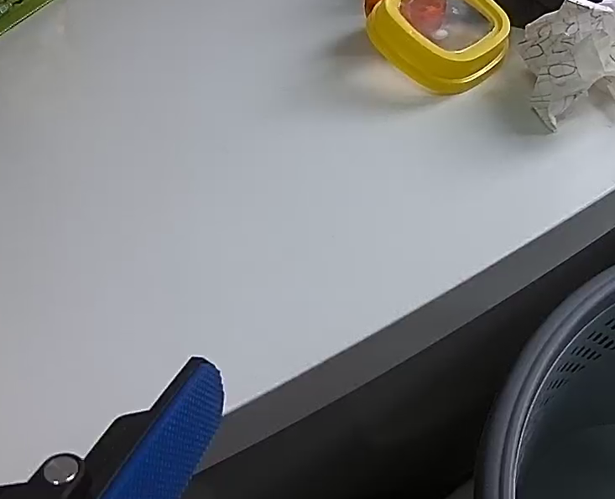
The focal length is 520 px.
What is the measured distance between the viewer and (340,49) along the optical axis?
0.944 feet

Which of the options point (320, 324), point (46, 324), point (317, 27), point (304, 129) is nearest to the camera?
point (320, 324)

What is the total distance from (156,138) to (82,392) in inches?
5.69

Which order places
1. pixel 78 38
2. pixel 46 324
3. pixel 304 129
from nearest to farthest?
pixel 46 324 < pixel 304 129 < pixel 78 38

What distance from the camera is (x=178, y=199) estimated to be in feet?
0.786

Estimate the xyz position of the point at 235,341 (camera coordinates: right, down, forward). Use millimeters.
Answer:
(-27, 34, 187)

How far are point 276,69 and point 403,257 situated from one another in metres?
0.155

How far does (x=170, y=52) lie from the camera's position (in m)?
0.335

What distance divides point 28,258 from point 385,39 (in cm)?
21.6

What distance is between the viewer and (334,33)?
0.302 meters

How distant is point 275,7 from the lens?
1.121ft

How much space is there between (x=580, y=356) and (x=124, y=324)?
0.810 feet

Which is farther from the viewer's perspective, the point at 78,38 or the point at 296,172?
the point at 78,38

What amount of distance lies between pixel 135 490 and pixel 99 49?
0.380 meters

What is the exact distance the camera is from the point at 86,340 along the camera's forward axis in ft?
0.669

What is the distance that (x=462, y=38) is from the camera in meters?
0.249

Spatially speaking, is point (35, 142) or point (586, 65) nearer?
point (586, 65)

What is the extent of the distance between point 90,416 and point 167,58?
243mm

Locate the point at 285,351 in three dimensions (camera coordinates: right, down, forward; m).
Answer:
(-0.008, 0.036, 0.180)

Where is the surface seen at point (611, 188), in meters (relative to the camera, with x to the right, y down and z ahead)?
(0.126, -0.025, 0.187)

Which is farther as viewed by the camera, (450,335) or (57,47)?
(57,47)

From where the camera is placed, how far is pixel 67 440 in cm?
17.8

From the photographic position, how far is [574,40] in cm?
18.7
